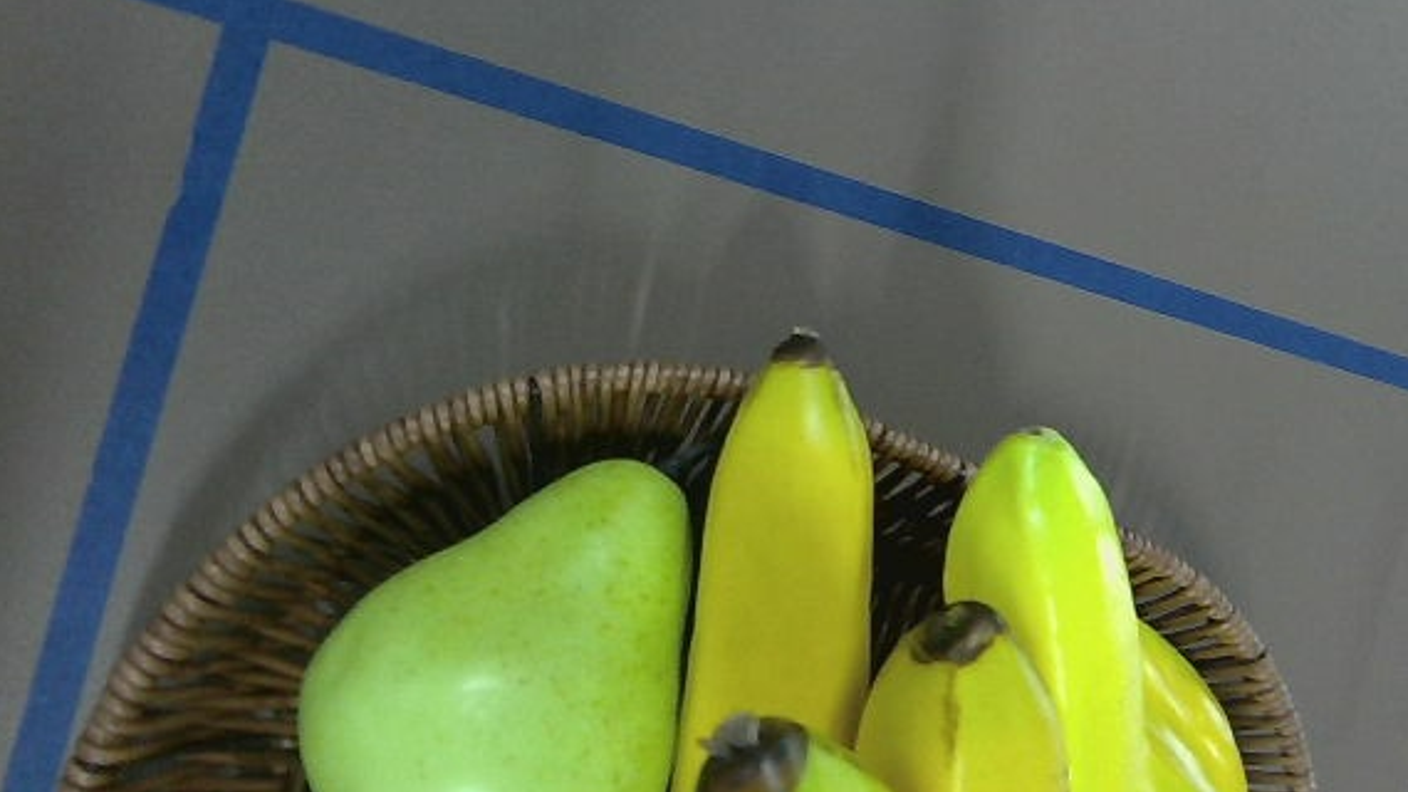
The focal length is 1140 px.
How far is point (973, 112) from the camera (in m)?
0.316
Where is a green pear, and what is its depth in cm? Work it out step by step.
Position in the image: (491, 699)
Edge pixels: (313, 659), (679, 659)
Apparent size = 679 - 313 = 366 px
Real size ≈ 7.1 cm
Depth = focal length * real size / apparent size = 1140 * 7.1 / 366 = 22.1 cm
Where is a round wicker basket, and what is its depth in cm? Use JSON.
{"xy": [181, 766], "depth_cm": 23.7}
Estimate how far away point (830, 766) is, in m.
0.169
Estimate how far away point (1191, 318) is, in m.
0.343
